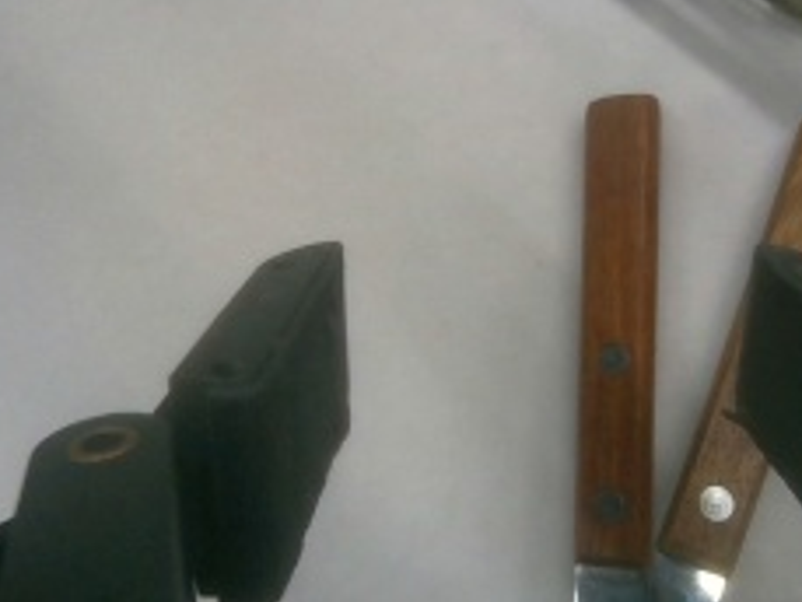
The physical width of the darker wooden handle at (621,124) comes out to 1.3 centimetres.
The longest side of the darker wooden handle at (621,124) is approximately 9.6 centimetres.
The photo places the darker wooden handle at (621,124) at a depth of 16.6 centimetres.
